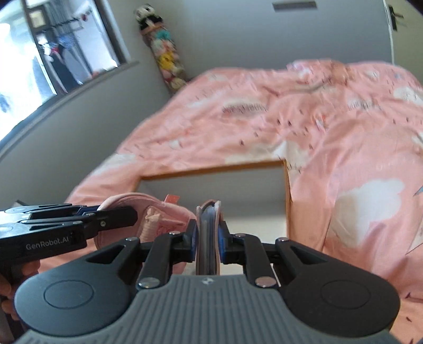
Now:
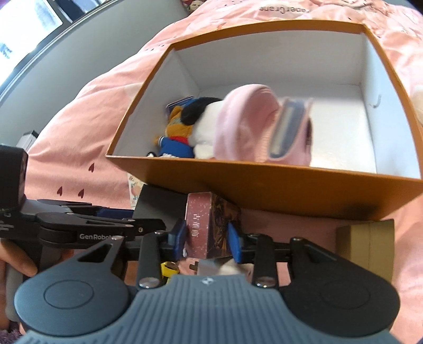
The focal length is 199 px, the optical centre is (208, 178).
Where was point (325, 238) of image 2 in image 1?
hidden
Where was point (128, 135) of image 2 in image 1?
hidden
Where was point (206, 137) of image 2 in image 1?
hidden
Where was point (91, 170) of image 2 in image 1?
hidden
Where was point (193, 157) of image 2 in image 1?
hidden
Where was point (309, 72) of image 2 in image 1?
[244, 197]
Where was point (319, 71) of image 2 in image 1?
[252, 195]
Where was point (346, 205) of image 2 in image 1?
hidden
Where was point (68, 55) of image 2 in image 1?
[59, 130]
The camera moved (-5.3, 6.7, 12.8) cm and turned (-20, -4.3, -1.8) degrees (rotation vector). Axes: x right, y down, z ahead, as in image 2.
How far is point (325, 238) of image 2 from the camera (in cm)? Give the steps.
Match in image 1: hidden, so can't triangulate
Depth by eye ≈ 17.3 cm
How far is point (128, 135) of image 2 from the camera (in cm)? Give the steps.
Match in image 1: hidden, so can't triangulate
Depth by eye ≈ 22.2 cm
